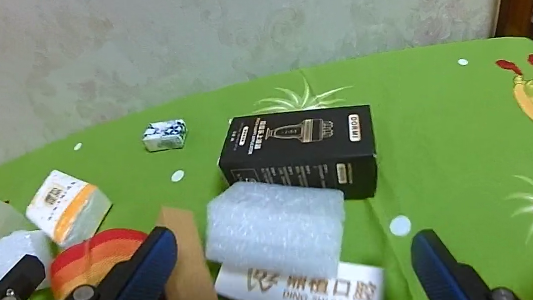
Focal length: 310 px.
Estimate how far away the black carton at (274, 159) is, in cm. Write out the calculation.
Physical size ≈ 8.1 cm
Endpoints: (218, 164), (375, 151)
Size in pixels = sqrt((375 - 218)^2 + (164 - 151)^2) = 158 px
Depth = focal length * physical size / size in pixels = 310 * 8.1 / 158 = 15.9 cm
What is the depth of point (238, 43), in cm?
25.9
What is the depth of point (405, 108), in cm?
21.8
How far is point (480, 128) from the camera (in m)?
0.19
